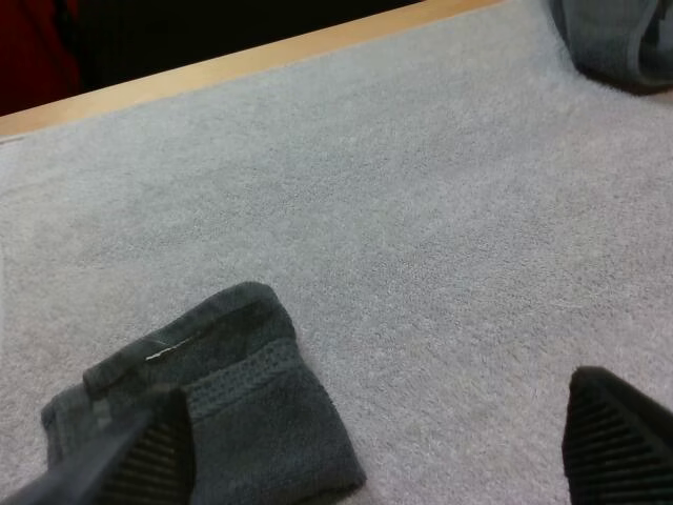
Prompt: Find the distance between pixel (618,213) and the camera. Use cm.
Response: 44 centimeters.

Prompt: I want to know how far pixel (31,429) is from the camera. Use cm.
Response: 38 centimeters.

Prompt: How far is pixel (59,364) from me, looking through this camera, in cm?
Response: 41 centimeters from the camera.

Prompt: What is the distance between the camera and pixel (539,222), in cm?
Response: Around 44 centimeters.

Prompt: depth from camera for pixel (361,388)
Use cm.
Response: Looks like 37 centimeters.

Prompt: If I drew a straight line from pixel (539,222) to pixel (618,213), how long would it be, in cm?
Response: Straight line: 5 centimeters.

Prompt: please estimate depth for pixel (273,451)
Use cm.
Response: It's roughly 32 centimeters from the lens.

